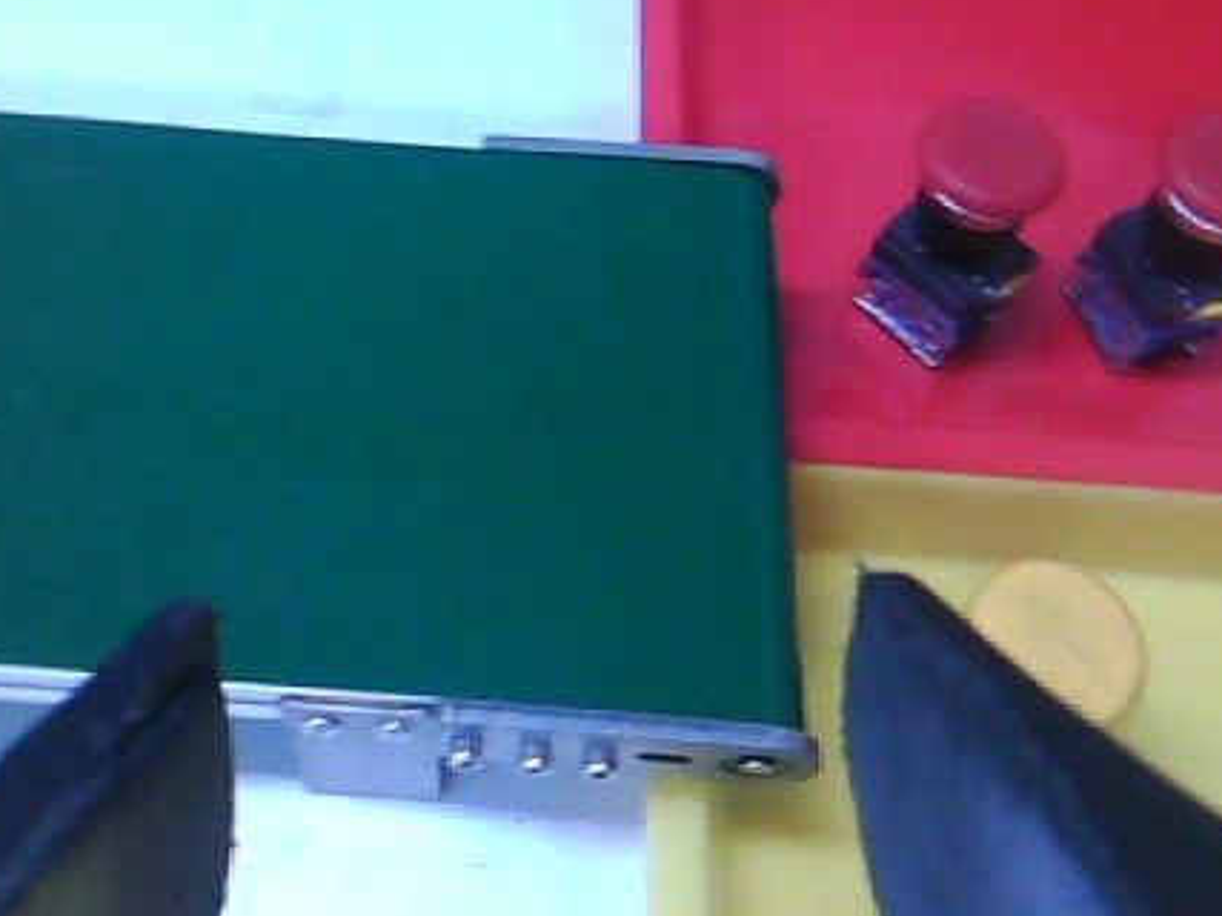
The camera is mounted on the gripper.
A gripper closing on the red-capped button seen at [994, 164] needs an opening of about 3.7cm.
